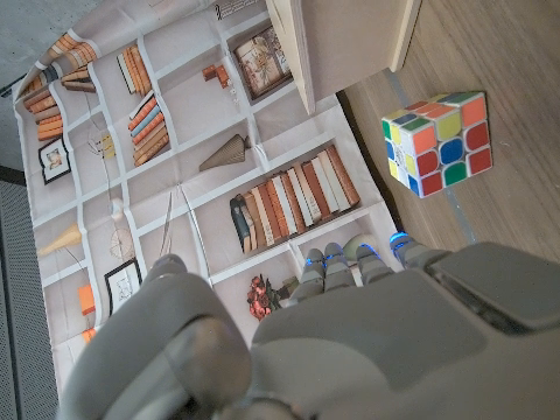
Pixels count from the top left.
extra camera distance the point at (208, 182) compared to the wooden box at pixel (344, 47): 337 millimetres
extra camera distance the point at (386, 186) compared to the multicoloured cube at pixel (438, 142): 291 millimetres
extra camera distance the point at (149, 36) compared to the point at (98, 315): 95 millimetres
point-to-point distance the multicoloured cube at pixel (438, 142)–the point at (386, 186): 301 millimetres
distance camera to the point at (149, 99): 667 millimetres
